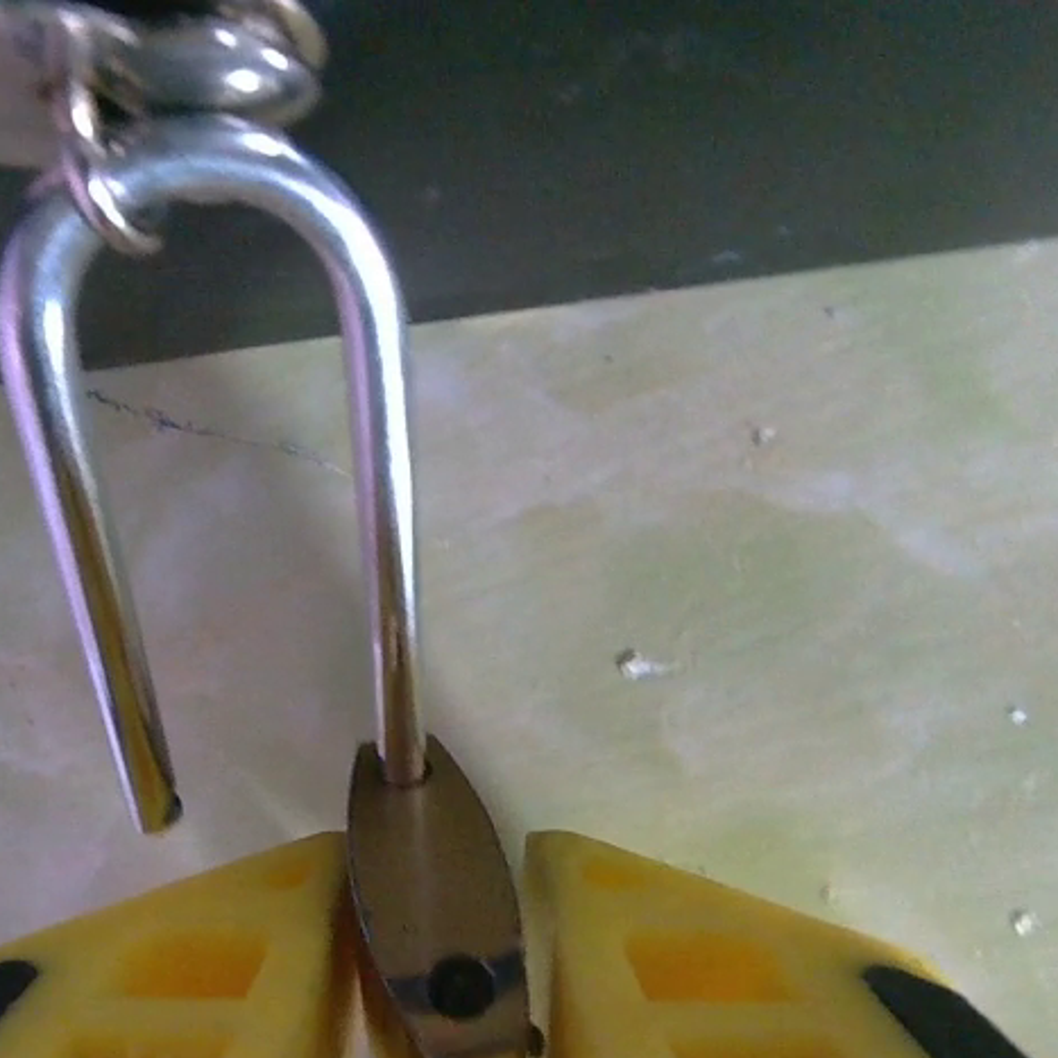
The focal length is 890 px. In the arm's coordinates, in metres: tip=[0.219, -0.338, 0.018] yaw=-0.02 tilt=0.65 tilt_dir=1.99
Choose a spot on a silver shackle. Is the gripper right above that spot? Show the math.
Silver shackle: at (193, 159)
Going straight down, the gripper lands at: (443, 821)
Error right in the image ≈ -0.001 m
Error up in the image ≈ 0.049 m
Image right, in the arm's axes = (cos(yaw), sin(yaw)) = (cos(-0.02), sin(-0.02)) = (1.000, -0.020)
Image up, in the arm's axes = (-sin(yaw), cos(yaw)) = (0.020, 1.000)
Move = error right × image right + error up × image up = -0.001 × (1.000, -0.020) + 0.049 × (0.020, 1.000) = (0.000, 0.049) m
Goal = tip + move = (0.219, -0.338) + (0.000, 0.049) = (0.219, -0.289) m
Distance to move = √(0.000² + 0.049²) = 0.049 m
Lined up (within 0.02 m)? 0.049 ≥ 0.02, so no
